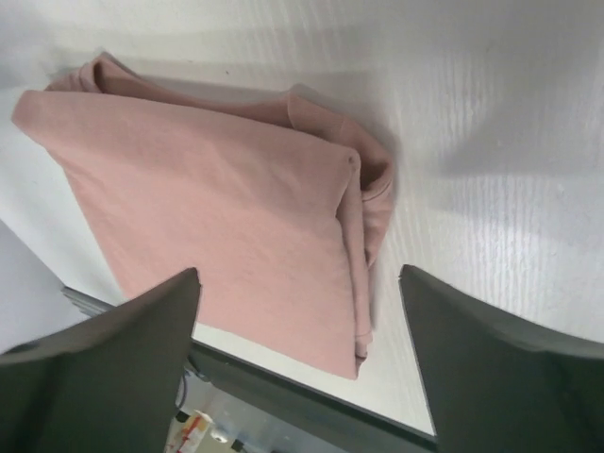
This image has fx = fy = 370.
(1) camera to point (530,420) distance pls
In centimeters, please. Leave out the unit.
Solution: 6.6
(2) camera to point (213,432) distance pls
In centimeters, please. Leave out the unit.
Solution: 95.3
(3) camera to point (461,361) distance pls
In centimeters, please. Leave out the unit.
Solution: 9.3
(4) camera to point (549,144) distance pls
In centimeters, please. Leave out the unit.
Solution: 14.0
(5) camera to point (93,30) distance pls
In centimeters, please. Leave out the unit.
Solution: 22.7
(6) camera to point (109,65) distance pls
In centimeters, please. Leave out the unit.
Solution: 22.6
